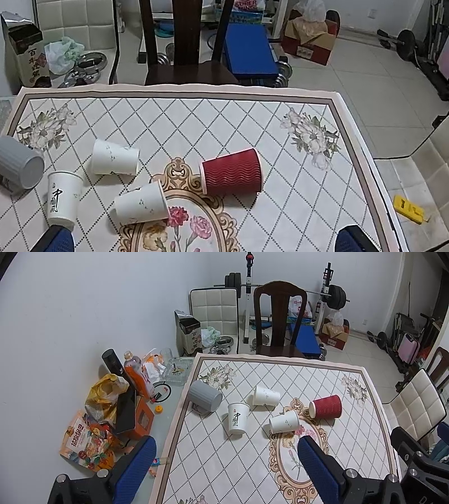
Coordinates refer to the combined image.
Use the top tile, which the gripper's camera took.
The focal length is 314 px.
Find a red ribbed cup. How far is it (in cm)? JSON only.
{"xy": [232, 174], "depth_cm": 55.1}
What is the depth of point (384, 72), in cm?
228.2
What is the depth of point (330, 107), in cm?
79.6
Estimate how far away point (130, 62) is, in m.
2.014
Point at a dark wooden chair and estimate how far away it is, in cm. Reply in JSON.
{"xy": [188, 17], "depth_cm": 125.2}
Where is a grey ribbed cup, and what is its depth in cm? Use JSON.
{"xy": [17, 168], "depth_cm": 51.2}
